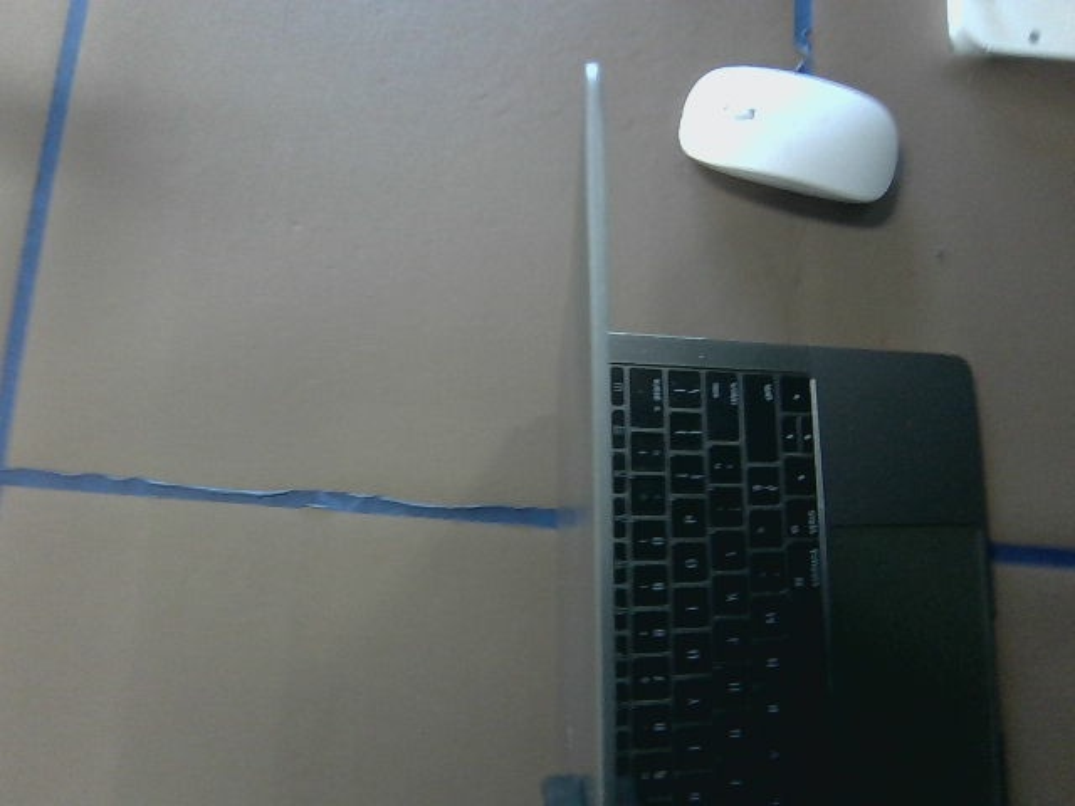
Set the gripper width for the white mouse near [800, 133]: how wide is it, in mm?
about 59 millimeters

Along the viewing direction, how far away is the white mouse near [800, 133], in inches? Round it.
about 15 inches

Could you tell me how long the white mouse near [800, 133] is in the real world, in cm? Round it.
about 11 centimeters

